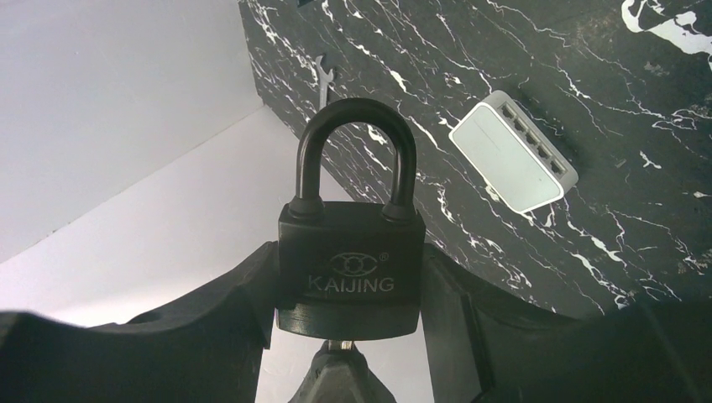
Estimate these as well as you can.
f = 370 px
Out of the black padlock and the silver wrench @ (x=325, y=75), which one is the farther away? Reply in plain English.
The silver wrench is the farther one.
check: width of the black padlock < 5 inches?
Yes
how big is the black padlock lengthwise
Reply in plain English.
3.5 inches end to end.
